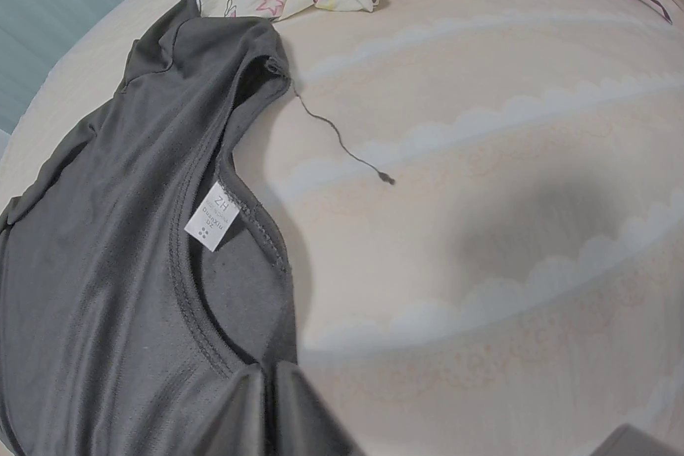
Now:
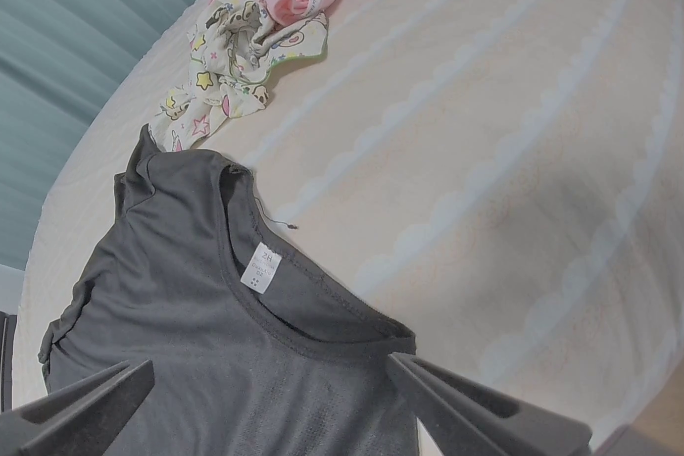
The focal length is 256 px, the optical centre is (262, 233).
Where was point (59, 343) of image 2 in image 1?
[10, 228]
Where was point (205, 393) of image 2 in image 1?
[158, 377]
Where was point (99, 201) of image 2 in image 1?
[104, 73]
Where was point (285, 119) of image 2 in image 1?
[402, 32]
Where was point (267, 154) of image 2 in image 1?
[364, 62]
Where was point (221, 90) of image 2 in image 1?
out of view
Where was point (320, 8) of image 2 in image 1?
out of view
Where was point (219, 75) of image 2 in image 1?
out of view
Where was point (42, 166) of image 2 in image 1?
[62, 31]
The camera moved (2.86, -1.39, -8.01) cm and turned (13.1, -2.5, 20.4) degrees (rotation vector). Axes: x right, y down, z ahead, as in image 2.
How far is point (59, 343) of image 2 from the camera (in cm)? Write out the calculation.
Match in image 1: (10, 228)
Lens distortion: too large to triangulate
Depth by eye ~ 39.2 cm
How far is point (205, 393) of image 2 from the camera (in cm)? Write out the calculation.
Match in image 1: (158, 377)
Lens distortion: too large to triangulate
Depth by eye ~ 17.4 cm
